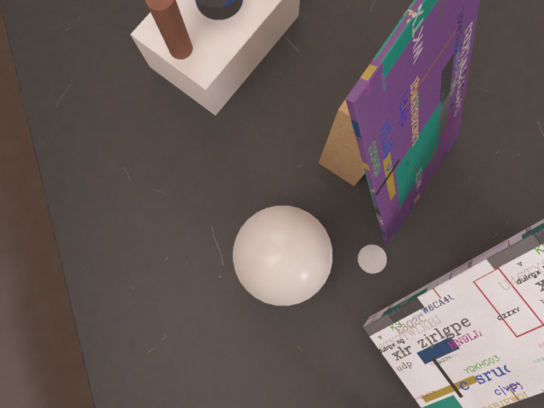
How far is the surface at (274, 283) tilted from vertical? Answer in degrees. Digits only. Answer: 54
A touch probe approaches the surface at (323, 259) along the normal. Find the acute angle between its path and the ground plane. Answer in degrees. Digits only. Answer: 38
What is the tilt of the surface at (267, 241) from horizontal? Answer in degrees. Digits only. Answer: 22
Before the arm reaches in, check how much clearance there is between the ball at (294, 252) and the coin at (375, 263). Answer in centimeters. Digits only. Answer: 3.2
